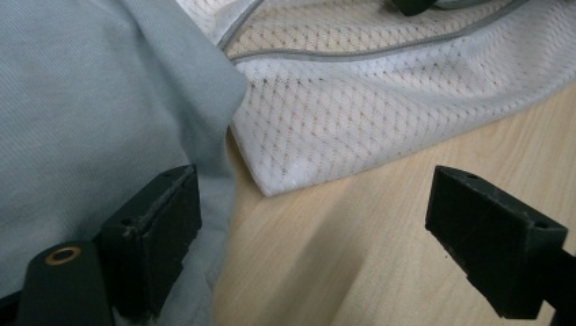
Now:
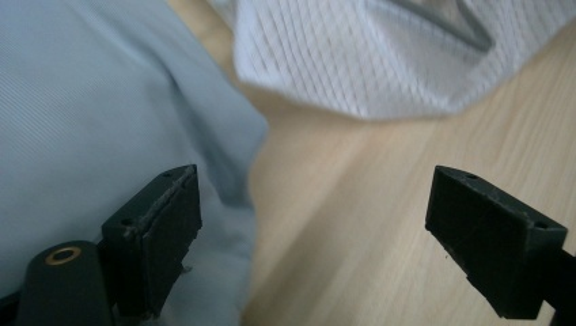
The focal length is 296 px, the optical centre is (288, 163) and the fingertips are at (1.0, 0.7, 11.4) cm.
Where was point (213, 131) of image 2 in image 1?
[186, 88]
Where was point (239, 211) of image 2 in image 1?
[215, 181]
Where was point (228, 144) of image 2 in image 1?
[203, 104]
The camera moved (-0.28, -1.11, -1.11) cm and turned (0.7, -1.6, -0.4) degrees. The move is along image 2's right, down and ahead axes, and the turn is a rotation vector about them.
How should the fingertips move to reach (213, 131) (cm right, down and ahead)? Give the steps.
Match in image 1: (186, 88)
Lens distortion: small
With the camera's turn undone = (186, 88) rotated by (-0.7, 1.6, 0.4) degrees = (196, 92)
Shift in y = 92 - 131 = -39 px
Pixels from centre = 92 - 163 = -71 px
Depth = (focal length * move down - pixels from centre * move ahead) / shift = (296 * (-1.11) - (-71) * (-1.11)) / (-39) = (-328.56 - 78.81) / (-39) = -407.37 / (-39) = 10.4 cm
Right of the camera = (x - centre x) * depth / focal length = (213 - 288) * 10.4 / 296 = -2.6 cm
Down from the camera = (y - centre y) * depth / focal length = (131 - 163) * 10.4 / 296 = -1.1 cm
Offset = (right, down, depth) - fingertips = (-2.6, -1.1, 10.4) - (1.0, 0.7, 11.4) = (-3.6, -1.8, -1.0) cm
Between the fingers? no
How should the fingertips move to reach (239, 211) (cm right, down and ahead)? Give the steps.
Match in image 1: (215, 181)
Lens distortion: small
With the camera's turn undone = (215, 181) rotated by (-0.7, 1.6, 0.4) degrees = (224, 184)
Shift in y = 184 - 211 = -27 px
Pixels from centre = 184 - 163 = 21 px
Depth = (focal length * move down - pixels from centre * move ahead) / shift = (296 * (-1.11) - 21 * (-1.11)) / (-27) = (-328.56 - (-23.31)) / (-27) = -305.25 / (-27) = 11.3 cm
Right of the camera = (x - centre x) * depth / focal length = (239 - 288) * 11.3 / 296 = -1.9 cm
Down from the camera = (y - centre y) * depth / focal length = (211 - 163) * 11.3 / 296 = 1.8 cm
Offset = (right, down, depth) - fingertips = (-1.9, 1.8, 11.3) - (1.0, 0.7, 11.4) = (-2.9, 1.1, -0.1) cm
Between the fingers? maybe
